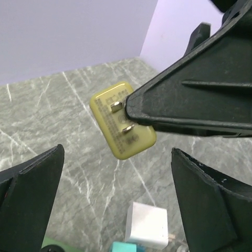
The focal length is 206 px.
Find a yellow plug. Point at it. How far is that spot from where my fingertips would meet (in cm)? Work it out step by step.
Where the fingertips would meet: pixel (116, 151), depth ≈ 14.9 cm
Yellow plug: pixel (123, 119), depth ≈ 11.2 cm
Ahead = object depth − fingertip depth = 11.2 − 14.9 = -3.7 cm
Right of the fingertips ≈ 0.5 cm
Down from the fingertips ≈ -2.2 cm
Straight-line distance = √(ahead² + right² + down²) = √((-3.7)² + 0.5² + (-2.2)²) = 4.3 cm
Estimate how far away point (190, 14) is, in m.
0.630
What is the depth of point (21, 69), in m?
0.477
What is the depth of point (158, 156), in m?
0.440
